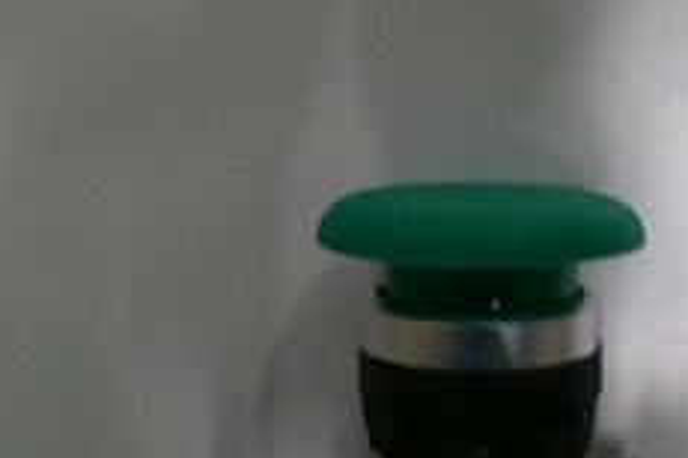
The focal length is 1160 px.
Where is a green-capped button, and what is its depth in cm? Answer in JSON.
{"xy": [469, 248], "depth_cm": 13.8}
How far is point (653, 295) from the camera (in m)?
0.168
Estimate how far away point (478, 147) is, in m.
0.166
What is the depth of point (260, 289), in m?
0.167
